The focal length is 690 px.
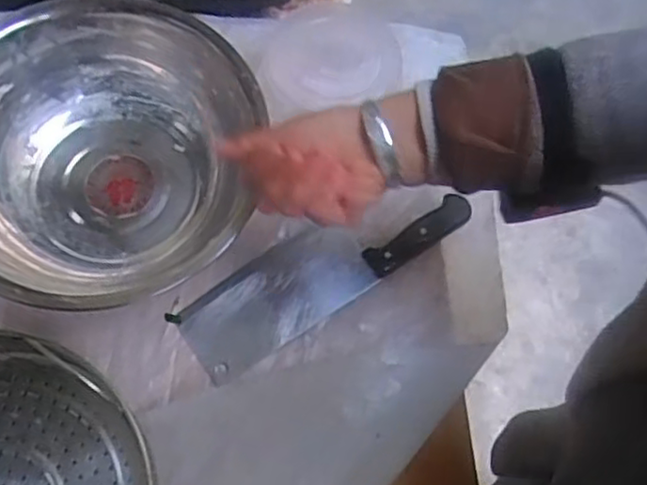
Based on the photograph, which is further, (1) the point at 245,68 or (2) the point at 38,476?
(1) the point at 245,68

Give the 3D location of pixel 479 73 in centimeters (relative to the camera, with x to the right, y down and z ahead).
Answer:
(10.1, -11.0, 44.6)

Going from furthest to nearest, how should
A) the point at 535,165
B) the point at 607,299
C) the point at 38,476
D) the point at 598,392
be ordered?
the point at 607,299 → the point at 38,476 → the point at 535,165 → the point at 598,392

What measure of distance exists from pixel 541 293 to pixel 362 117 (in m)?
1.270

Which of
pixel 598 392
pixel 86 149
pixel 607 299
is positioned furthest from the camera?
pixel 607 299

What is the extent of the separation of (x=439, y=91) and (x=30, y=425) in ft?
1.213

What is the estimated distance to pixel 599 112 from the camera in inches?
16.65

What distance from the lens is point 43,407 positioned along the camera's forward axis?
50.3 cm

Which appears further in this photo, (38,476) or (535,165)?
(38,476)

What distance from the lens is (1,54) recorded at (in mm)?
610

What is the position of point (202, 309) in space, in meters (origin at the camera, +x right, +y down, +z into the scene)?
(-0.108, 0.060, 0.618)

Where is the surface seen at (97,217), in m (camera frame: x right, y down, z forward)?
(-0.212, -0.023, 0.645)

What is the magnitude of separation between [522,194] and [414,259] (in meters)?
0.181

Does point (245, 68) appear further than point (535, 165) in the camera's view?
Yes

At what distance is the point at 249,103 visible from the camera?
23.53 inches

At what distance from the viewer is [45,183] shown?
0.648 metres

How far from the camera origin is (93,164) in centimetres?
65.9

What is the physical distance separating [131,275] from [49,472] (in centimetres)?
17.1

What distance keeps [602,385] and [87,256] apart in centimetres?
46.2

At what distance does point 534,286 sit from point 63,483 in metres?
1.325

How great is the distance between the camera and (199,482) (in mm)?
508

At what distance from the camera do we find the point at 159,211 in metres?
0.644

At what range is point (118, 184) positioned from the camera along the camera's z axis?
0.656m
